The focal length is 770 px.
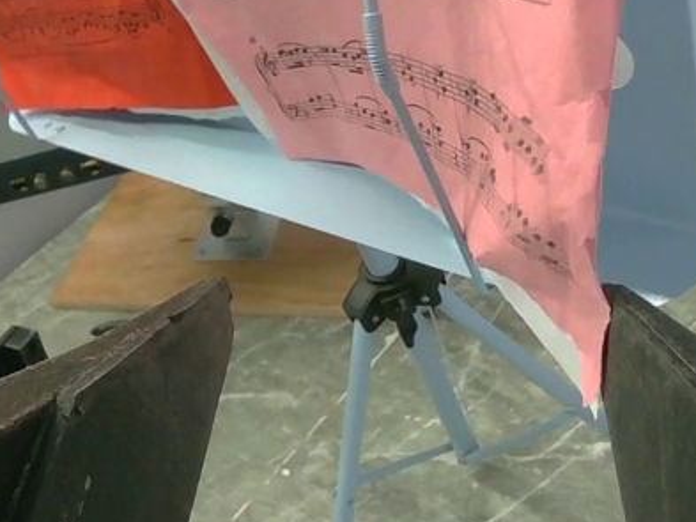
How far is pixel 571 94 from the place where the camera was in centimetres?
13.3

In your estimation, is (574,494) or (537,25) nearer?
(537,25)

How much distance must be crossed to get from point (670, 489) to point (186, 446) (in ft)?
0.240

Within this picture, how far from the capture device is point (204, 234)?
95.5cm

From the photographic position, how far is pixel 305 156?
0.299 metres

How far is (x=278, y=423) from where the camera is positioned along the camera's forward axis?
77.2 centimetres

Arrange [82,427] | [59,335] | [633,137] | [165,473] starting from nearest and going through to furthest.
[82,427] → [165,473] → [633,137] → [59,335]

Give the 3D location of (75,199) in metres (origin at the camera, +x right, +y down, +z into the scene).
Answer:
(-0.360, -0.085, 1.071)

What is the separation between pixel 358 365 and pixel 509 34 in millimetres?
365

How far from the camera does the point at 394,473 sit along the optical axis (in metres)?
0.698

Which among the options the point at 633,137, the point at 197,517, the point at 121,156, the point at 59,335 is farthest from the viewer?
the point at 59,335

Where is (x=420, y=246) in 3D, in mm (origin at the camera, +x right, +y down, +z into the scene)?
(25, -5, 257)

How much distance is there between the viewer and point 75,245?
3.404 feet

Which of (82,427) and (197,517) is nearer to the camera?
(82,427)

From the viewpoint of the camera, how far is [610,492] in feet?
2.058

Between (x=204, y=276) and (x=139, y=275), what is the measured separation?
89 mm

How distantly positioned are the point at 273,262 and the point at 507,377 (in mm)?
308

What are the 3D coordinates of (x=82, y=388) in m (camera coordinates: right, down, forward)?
(-0.030, 0.014, 0.094)

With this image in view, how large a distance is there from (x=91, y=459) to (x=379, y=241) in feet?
0.583

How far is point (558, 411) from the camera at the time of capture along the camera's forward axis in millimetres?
684

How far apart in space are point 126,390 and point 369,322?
0.366 m

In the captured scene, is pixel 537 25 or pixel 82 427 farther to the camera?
pixel 537 25

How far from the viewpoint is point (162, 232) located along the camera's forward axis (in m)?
0.982
